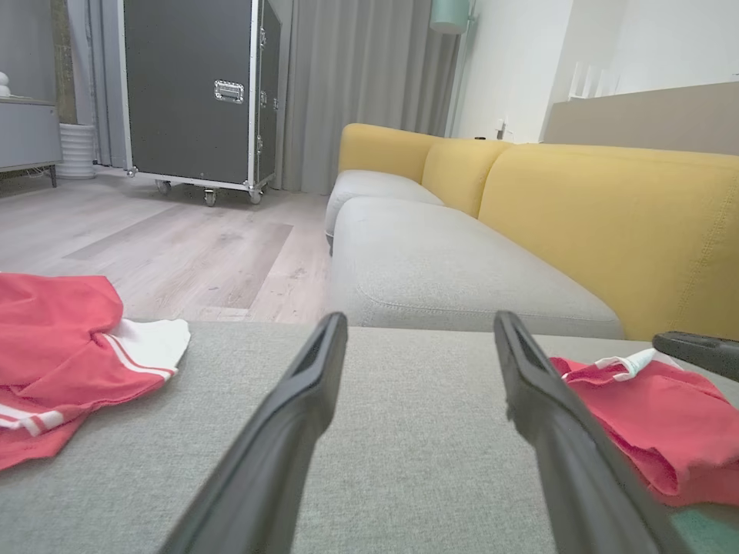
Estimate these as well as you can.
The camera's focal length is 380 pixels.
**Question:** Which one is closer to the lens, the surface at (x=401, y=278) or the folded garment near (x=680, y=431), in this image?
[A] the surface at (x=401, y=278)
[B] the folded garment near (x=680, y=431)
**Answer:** B

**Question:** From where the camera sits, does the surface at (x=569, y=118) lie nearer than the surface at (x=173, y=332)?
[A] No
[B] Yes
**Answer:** A

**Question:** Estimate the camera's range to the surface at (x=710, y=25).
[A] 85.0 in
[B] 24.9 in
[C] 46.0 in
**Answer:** C

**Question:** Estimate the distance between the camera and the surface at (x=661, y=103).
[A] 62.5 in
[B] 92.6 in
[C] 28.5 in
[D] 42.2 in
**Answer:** D

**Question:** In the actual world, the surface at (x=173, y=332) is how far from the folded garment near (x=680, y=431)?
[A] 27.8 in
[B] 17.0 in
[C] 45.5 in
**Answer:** B

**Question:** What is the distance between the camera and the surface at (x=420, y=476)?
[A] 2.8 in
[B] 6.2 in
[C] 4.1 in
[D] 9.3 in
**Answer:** D

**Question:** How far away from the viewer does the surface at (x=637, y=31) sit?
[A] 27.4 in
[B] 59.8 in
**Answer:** B

